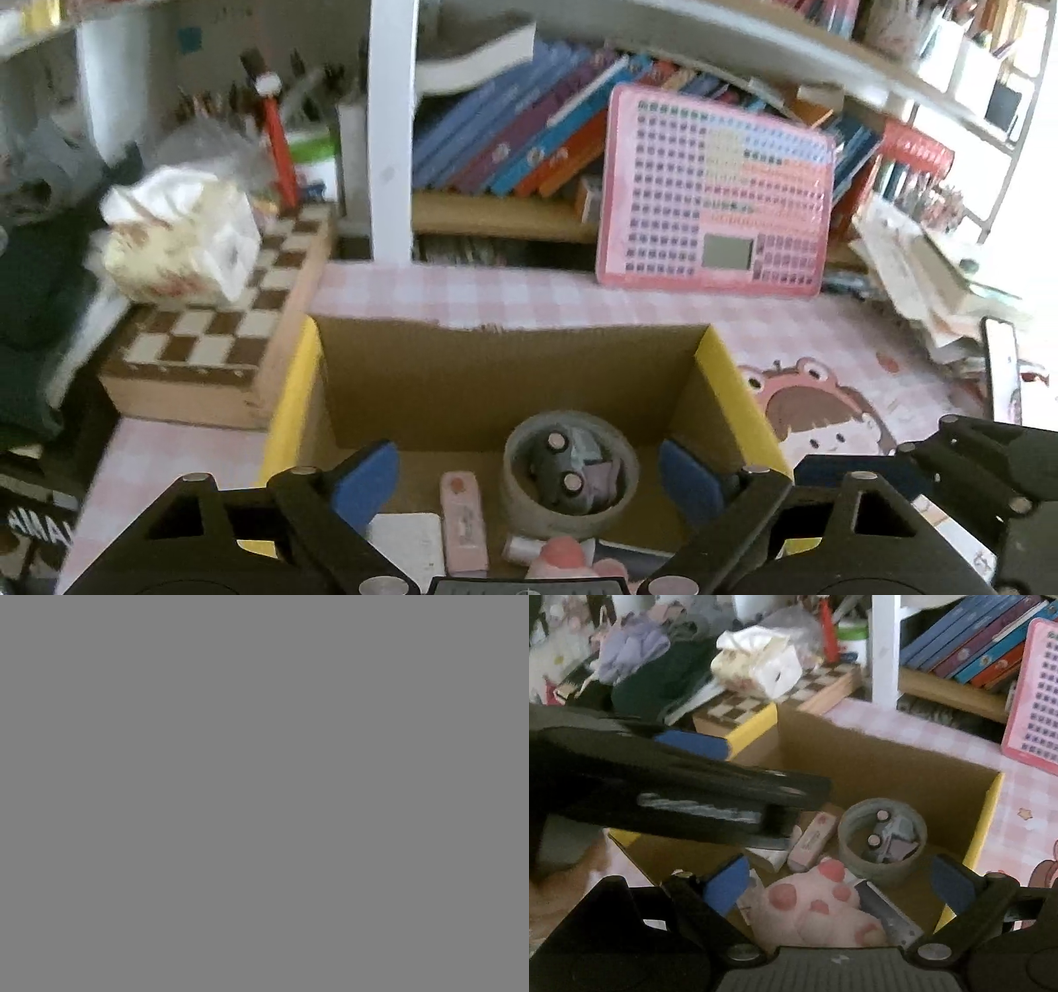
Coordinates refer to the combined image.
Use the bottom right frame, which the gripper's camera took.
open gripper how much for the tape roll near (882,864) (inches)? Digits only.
3.2

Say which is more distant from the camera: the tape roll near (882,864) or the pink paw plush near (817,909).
tape roll

